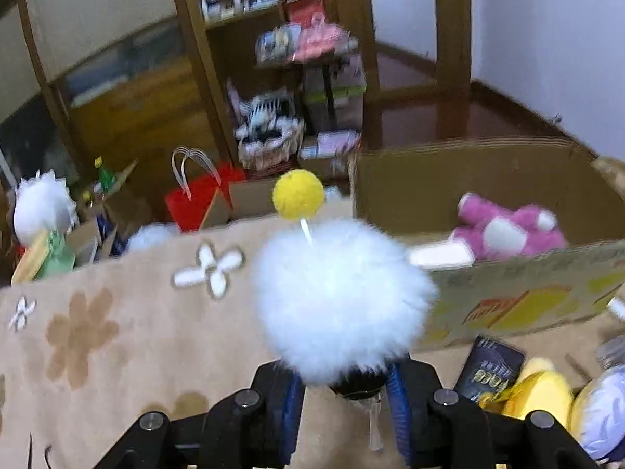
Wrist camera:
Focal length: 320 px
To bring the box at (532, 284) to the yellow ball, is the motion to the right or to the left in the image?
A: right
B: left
B
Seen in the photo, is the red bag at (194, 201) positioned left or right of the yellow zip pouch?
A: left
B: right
A
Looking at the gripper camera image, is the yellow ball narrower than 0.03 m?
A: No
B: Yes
B
